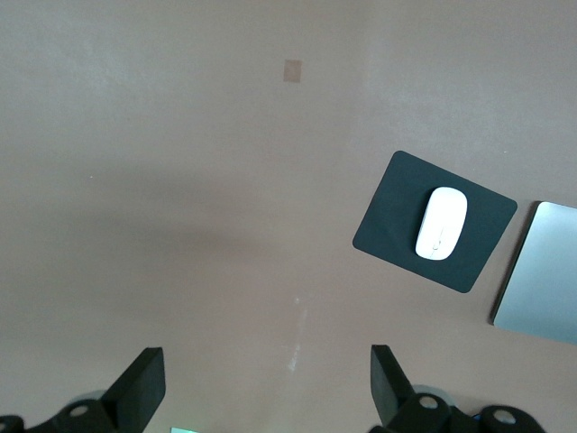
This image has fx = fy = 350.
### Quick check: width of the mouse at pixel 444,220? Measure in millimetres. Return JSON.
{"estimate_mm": 58}

